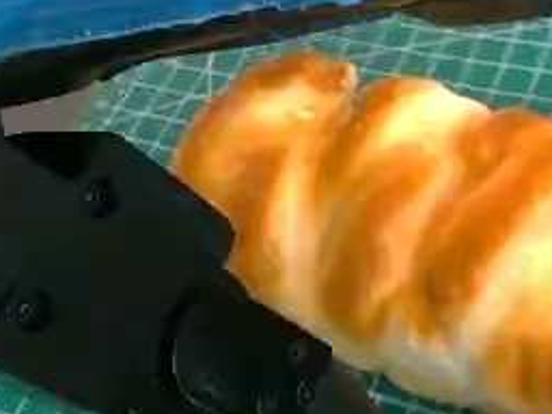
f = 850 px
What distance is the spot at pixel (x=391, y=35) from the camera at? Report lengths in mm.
239 millimeters

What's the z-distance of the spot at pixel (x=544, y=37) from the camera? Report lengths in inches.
8.7 inches

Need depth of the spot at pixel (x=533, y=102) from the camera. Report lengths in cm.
20.9 centimeters

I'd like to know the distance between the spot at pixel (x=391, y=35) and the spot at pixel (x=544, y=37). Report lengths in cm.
4.4 centimeters

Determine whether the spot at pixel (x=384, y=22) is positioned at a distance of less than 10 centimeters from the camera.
nope

